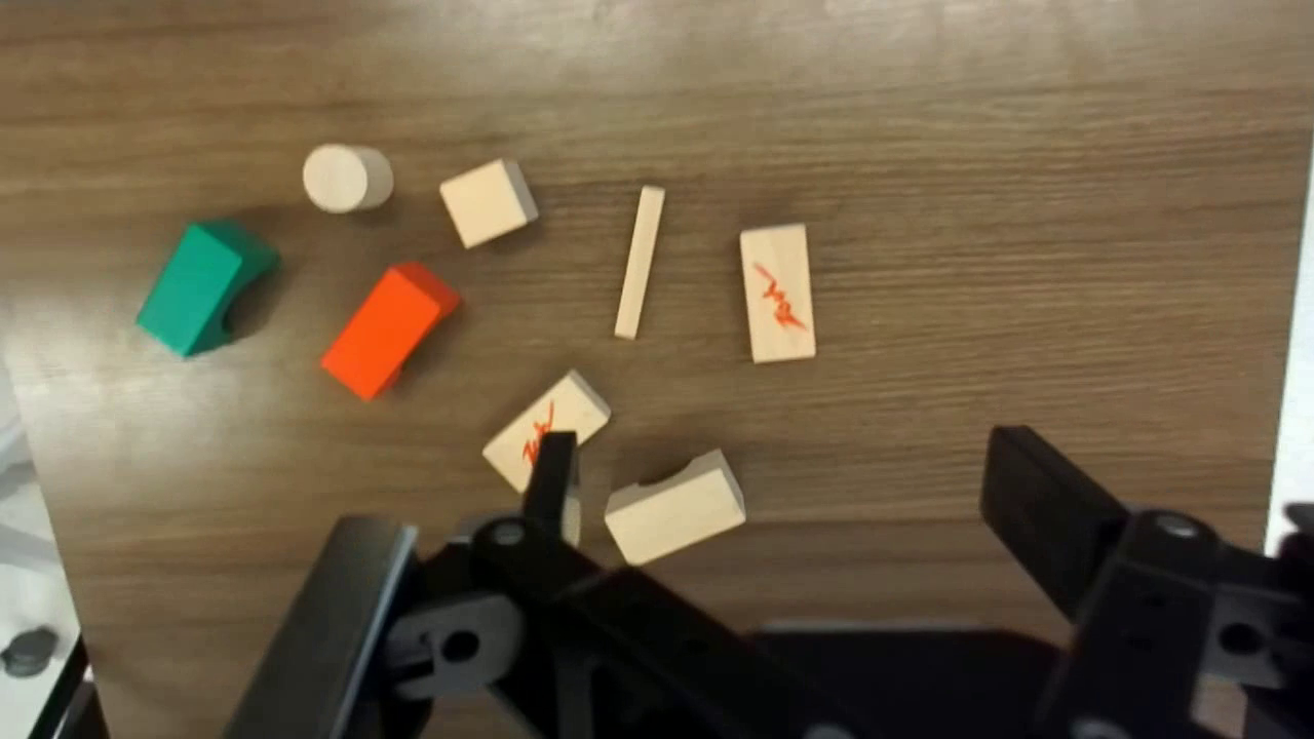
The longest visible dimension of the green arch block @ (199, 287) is 6.2 cm.
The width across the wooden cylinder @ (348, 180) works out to 3.6 cm.
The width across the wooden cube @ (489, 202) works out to 3.6 cm.
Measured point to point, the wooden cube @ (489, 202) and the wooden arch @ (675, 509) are 15.9 cm apart.
